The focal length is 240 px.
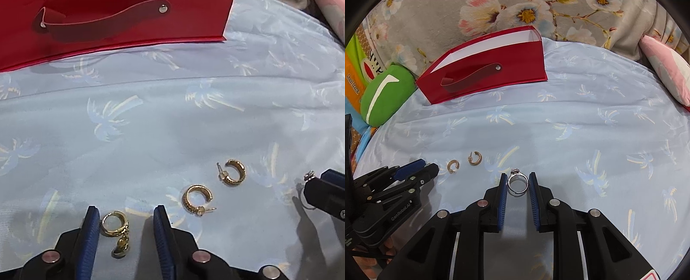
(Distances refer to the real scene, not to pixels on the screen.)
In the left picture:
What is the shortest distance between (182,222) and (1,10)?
24.6cm

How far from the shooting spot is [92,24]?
0.189 m

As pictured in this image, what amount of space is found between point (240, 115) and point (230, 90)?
0.036 meters

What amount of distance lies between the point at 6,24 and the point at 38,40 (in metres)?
0.041

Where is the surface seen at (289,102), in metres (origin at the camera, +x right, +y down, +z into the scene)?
(0.129, -0.041, 0.231)

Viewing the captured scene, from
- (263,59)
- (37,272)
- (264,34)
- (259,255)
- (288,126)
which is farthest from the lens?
(264,34)

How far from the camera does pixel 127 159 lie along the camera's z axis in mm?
152

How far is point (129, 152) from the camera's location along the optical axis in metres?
0.156

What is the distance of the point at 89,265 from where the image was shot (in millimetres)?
80

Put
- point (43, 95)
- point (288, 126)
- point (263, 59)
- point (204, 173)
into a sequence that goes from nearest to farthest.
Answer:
point (204, 173)
point (43, 95)
point (288, 126)
point (263, 59)

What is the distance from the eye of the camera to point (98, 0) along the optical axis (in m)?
0.200

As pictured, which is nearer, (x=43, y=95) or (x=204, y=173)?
(x=204, y=173)

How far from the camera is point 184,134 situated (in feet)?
0.573

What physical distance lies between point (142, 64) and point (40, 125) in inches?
4.96

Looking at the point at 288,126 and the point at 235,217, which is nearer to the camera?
the point at 235,217

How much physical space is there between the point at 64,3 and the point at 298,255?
0.286m

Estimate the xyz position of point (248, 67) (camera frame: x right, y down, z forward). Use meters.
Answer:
(0.097, -0.088, 0.272)

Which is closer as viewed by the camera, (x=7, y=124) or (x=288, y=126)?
(x=7, y=124)

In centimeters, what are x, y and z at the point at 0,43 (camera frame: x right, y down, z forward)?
(-17.6, -10.9, 18.5)

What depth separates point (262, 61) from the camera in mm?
294

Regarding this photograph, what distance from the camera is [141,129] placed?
0.565ft

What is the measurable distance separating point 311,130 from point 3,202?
0.266 m

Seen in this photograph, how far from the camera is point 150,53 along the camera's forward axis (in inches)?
10.00
